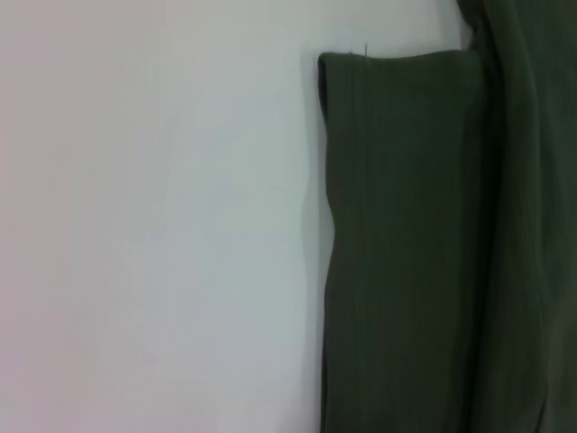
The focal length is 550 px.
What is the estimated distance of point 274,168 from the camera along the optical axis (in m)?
0.216

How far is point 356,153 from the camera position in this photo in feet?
0.757

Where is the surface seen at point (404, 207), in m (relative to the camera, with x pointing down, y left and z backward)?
(-0.005, -0.052, -0.234)

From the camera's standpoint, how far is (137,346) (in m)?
0.182

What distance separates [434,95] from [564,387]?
0.141 metres

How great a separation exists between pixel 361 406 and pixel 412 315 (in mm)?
42

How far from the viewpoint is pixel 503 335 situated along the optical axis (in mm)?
230

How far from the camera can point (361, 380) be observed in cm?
20.8

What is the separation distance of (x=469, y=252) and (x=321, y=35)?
114 millimetres

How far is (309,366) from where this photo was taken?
0.204m

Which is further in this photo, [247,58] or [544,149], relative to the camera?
[544,149]

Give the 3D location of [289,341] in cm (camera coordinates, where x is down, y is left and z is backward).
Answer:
(4.5, -0.3, -20.3)

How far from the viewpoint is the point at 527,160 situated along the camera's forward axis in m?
0.250

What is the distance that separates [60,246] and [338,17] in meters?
0.153

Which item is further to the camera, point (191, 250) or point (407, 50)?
point (407, 50)

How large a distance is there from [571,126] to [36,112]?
0.818 ft

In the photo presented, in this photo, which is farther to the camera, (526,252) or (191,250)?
(526,252)

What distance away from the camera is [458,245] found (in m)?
0.241

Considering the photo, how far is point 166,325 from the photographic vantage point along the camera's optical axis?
0.187 metres

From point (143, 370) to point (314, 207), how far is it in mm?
88

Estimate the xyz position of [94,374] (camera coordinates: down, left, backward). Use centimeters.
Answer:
(4.9, 5.9, -17.5)
